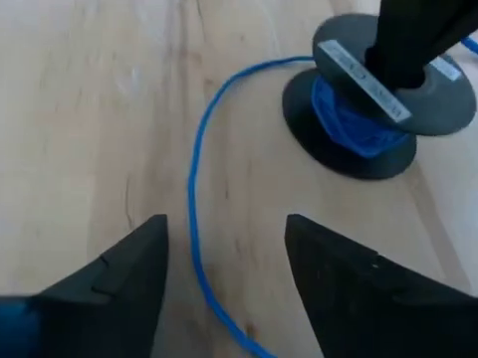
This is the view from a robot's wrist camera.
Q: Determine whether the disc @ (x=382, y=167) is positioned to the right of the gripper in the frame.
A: Yep
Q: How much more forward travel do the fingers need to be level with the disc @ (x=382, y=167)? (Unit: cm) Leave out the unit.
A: 3.9
